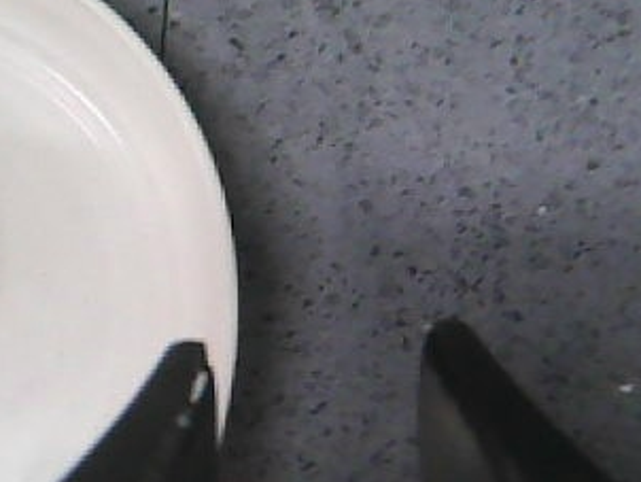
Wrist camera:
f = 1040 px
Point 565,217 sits 0.25 meters from the camera.
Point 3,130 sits 0.26 meters from the camera.
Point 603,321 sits 0.25 meters from the camera.
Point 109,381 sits 0.24 meters from the camera.
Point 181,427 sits 0.09 meters from the camera.
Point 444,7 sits 0.27 meters from the camera.
